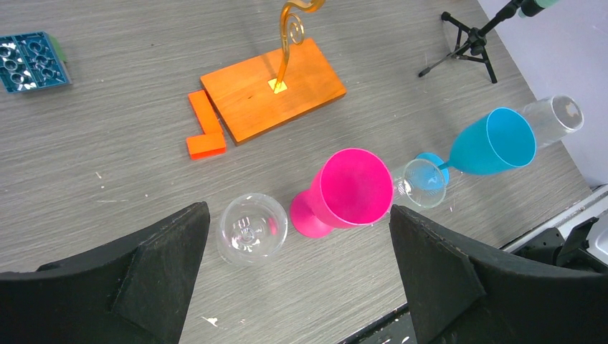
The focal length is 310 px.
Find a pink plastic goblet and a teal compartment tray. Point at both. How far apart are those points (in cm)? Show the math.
Pink plastic goblet: pixel (351, 188), depth ≈ 39.4 cm
Teal compartment tray: pixel (31, 60), depth ≈ 39.0 cm
Gap across the image ≈ 43.8 cm
Depth gap = 39.4 - 39.0 = 0.4 cm
Straight-line distance = sqrt(gap across the image^2 + depth gap^2) = sqrt(43.8^2 + 0.4^2) = 43.8 cm
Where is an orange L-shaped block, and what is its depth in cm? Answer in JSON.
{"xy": [208, 132], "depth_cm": 45.5}
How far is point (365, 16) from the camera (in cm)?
62.5
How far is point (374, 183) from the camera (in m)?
0.358
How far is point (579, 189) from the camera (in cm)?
64.1
